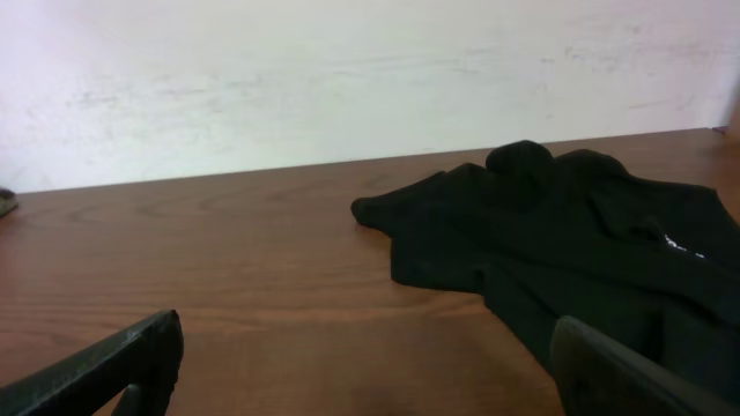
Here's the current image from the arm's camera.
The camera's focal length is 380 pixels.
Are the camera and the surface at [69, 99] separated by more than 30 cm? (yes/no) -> yes
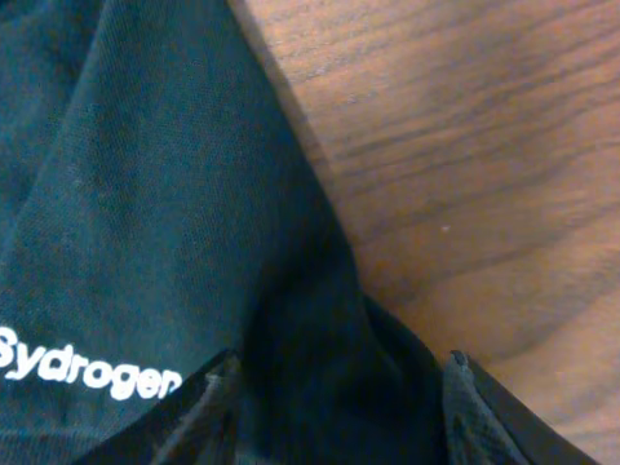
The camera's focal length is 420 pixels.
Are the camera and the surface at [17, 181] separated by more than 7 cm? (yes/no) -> yes
